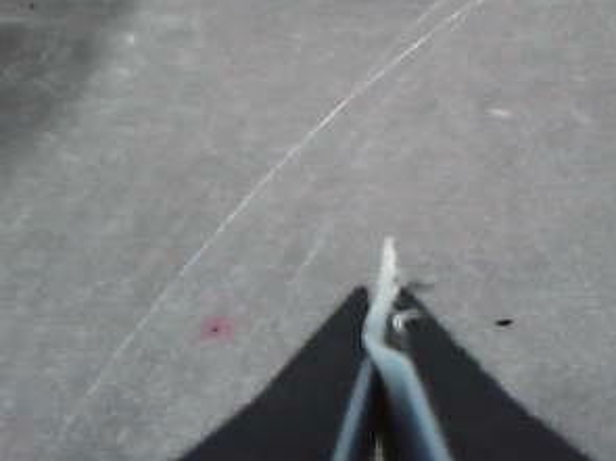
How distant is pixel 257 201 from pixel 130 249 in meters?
0.05

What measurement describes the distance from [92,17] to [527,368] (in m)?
0.31

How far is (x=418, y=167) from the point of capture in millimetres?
360

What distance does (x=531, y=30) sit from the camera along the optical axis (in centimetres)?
43.6

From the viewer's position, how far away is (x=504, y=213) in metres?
0.33

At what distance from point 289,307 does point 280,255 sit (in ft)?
0.08

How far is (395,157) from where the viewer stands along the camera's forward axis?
36.6 cm

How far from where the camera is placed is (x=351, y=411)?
0.10 meters

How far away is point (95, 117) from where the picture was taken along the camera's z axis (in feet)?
1.34

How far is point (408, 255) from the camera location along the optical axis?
0.32 metres

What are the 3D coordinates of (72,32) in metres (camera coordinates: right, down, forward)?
(-0.118, -0.100, 0.475)

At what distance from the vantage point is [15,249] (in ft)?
1.13

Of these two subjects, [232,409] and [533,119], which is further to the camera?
[533,119]

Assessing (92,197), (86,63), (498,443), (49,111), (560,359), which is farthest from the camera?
(86,63)

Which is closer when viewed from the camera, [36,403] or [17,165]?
[36,403]

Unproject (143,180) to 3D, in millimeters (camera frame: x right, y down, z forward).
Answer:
(-64, -20, 371)

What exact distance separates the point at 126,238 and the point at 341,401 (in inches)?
10.17

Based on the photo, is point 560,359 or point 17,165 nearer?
point 560,359

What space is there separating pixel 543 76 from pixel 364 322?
1.030 ft

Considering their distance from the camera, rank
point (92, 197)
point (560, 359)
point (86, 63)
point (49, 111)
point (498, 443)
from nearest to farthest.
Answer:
point (498, 443), point (560, 359), point (92, 197), point (49, 111), point (86, 63)

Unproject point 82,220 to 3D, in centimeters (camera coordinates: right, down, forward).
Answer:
(-8.2, -0.4, 35.5)

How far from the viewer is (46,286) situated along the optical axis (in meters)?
0.33

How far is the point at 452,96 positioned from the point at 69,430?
8.11 inches
